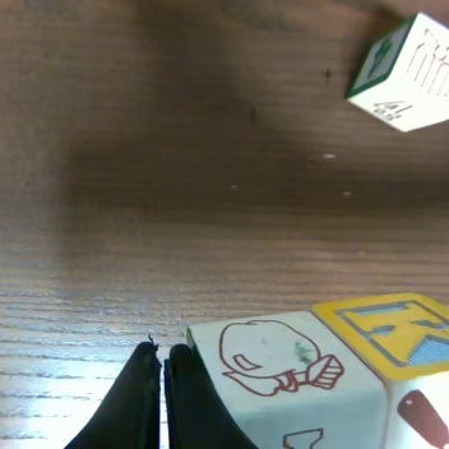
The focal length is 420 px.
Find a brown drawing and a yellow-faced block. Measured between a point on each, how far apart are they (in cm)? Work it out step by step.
Brown drawing: at (274, 360), depth ≈ 8.7 cm
Yellow-faced block: at (448, 370), depth ≈ 8.2 cm
Gap across the image ≈ 3.3 cm
Depth gap = 8.7 − 8.2 = 0.5 cm
Straight-line distance = √(gap across the image² + depth gap²) = √(3.3² + 0.5²) = 3.3 cm
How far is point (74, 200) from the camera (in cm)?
16.3
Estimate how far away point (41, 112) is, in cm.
16.0
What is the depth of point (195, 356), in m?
0.089
